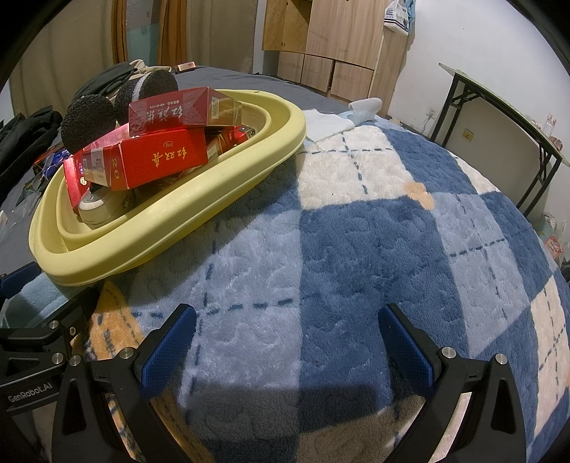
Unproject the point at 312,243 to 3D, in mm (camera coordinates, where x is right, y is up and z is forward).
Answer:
(16, -2, 134)

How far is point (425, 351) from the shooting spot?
0.212 feet

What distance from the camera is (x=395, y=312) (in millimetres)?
94

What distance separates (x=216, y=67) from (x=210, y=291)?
204.0cm

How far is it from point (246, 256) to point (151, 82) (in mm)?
207

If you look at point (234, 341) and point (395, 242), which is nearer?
point (234, 341)

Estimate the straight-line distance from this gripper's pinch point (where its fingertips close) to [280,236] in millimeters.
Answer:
39

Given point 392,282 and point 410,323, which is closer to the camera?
point 410,323

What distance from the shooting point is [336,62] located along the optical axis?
1.23 m

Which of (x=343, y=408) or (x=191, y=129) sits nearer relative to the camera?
(x=343, y=408)

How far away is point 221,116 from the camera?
125 mm

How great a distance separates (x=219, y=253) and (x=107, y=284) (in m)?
0.08

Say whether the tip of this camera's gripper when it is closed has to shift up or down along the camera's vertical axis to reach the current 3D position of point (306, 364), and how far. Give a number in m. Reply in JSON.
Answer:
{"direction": "down", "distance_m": 0.024}

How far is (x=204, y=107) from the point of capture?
104mm

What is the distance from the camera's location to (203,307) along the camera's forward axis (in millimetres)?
107

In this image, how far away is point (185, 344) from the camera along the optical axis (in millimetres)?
89

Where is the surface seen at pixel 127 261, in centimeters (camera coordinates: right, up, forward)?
(-8.5, -1.2, 9.6)

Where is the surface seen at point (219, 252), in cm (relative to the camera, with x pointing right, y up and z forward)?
(-3.9, -0.8, 12.7)

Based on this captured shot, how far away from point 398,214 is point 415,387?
0.12m

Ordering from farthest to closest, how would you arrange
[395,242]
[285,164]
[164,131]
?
[285,164] → [395,242] → [164,131]

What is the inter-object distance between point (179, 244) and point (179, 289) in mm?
31

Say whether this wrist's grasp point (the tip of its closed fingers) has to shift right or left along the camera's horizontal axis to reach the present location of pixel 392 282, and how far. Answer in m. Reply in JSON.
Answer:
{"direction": "right", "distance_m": 0.062}

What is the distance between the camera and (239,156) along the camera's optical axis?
12.0 centimetres

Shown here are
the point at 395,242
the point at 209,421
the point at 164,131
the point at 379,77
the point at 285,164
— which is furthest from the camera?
the point at 379,77

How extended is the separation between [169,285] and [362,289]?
0.11m

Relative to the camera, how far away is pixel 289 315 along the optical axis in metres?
0.11

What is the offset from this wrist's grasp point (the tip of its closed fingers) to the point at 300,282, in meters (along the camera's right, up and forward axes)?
(0.007, 0.013, -0.010)
